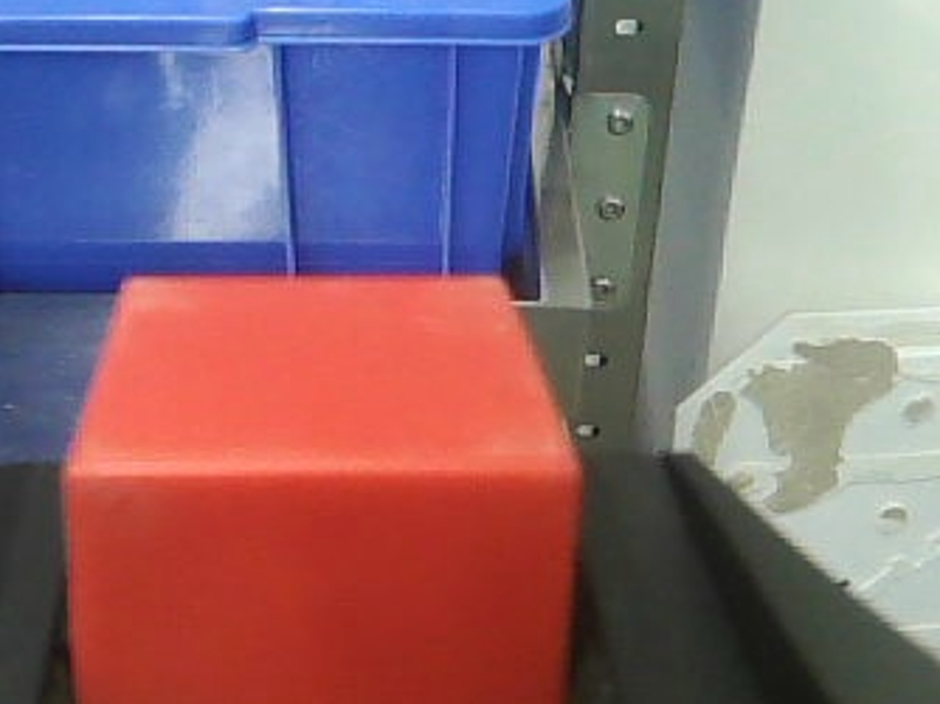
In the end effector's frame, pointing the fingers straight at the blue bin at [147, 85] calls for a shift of 6 cm to the left and 8 cm down.
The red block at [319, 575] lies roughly 3 cm from the fingertips.
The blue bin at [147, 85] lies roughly 40 cm from the fingertips.
